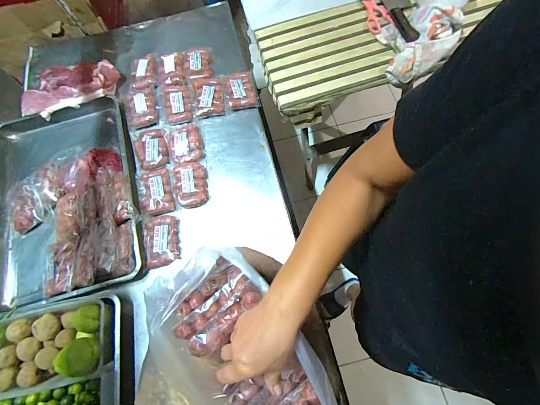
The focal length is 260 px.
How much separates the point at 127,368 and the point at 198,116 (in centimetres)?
70.7

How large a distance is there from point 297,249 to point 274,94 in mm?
571

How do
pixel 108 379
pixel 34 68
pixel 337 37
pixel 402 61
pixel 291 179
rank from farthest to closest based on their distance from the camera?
pixel 291 179
pixel 34 68
pixel 337 37
pixel 402 61
pixel 108 379

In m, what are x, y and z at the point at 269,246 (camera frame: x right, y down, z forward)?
(-0.002, 0.122, 0.716)

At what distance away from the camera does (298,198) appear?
136.8cm

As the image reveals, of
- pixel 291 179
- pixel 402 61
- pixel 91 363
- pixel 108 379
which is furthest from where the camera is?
pixel 291 179

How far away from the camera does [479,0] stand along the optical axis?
0.80m

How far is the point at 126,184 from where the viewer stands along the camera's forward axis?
718mm

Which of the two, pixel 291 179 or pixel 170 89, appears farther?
pixel 291 179

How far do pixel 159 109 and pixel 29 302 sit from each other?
2.056 ft

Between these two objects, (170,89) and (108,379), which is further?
(170,89)

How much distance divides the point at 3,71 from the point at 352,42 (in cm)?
191.5

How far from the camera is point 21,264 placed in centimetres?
71.8

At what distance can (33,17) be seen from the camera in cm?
135.8

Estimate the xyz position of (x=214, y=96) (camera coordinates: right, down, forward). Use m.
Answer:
(-0.173, -0.333, 0.818)

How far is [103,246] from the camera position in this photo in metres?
0.64

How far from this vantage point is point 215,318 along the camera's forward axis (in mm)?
402

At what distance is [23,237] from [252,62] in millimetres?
1490

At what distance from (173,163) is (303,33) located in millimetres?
566

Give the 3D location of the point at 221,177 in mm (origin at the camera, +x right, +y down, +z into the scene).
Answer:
(-146, -75, 779)

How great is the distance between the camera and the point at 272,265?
0.58 metres

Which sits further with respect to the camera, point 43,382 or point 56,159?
point 56,159

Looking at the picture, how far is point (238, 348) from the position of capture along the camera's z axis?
32.9cm
